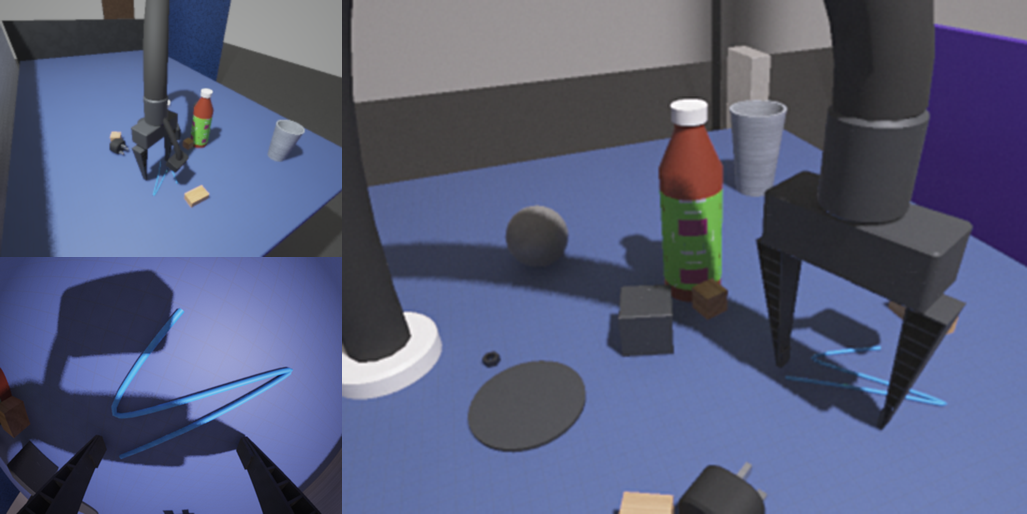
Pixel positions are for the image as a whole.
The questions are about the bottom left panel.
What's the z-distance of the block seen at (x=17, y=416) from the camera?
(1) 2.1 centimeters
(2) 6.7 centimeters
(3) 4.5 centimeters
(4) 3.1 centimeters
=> 2
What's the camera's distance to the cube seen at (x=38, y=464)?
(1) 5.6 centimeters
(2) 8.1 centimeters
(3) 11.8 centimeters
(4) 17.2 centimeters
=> 2
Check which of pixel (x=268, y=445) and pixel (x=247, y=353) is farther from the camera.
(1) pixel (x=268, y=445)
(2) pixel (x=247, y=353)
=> 1
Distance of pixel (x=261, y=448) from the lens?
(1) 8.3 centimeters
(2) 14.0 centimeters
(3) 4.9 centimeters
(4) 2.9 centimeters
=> 1
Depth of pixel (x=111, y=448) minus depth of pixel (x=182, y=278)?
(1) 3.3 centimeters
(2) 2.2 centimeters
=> 1
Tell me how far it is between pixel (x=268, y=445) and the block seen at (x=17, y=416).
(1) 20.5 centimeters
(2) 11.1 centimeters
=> 1
